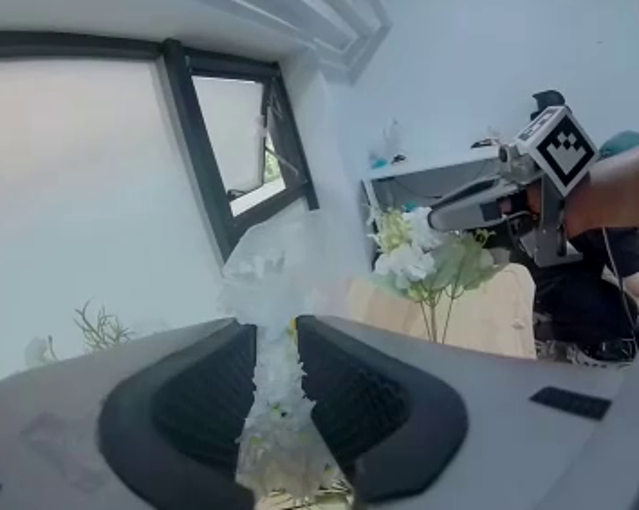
**Need depth of the spot at pixel x=388, y=40 from the camera. I need it in centimetres. A rough figure will do. Tell me briefly.**
I'd estimate 199 cm.

**the spot at pixel x=482, y=258 further from lens than the spot at pixel x=44, y=56**
nope

**The spot at pixel x=150, y=100 further away than the spot at pixel x=513, y=249?**
yep

**Depth estimate for the spot at pixel x=444, y=60, please. I need it in centimetres. A rough figure will do. Tell me briefly.**
The depth is 195 cm.

**Does the gap between the lens and the spot at pixel x=450, y=31 exceed 450 cm?**
nope

